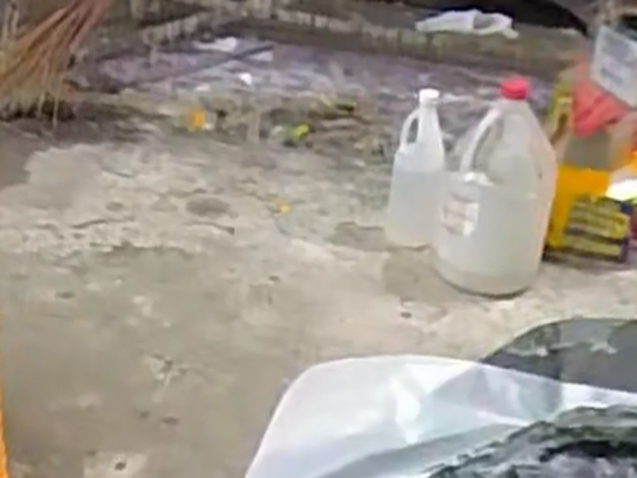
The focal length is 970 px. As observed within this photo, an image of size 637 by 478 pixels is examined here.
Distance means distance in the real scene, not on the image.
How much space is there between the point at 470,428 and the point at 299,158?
1237mm

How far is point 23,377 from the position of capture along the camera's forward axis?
1202mm

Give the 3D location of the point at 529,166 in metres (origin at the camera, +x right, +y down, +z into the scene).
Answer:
(0.310, -0.107, 1.430)

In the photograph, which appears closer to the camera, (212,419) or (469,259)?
(212,419)

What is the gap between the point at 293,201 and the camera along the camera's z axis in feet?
5.82

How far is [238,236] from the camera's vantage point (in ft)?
5.35

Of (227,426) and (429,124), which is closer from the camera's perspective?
(227,426)

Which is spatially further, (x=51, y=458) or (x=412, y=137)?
(x=412, y=137)

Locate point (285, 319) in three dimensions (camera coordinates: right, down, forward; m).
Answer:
(-0.049, 0.119, 1.436)

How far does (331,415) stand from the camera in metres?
0.75

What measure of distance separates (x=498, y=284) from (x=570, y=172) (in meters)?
0.31

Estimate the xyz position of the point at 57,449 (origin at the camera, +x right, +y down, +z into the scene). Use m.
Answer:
(-0.297, 0.240, 1.093)

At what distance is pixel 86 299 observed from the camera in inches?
54.13

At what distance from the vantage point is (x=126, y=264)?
1469 mm

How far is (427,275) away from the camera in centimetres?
160.7

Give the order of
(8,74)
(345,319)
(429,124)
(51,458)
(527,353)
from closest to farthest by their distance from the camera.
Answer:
(527,353) < (51,458) < (345,319) < (429,124) < (8,74)

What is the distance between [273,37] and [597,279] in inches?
50.15

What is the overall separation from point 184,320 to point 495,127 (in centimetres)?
56.5

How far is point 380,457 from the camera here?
0.71 metres

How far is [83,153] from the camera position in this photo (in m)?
1.82

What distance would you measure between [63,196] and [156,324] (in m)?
0.43

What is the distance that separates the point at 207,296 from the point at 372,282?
10.48 inches

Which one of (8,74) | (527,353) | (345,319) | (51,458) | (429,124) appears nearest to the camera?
(527,353)
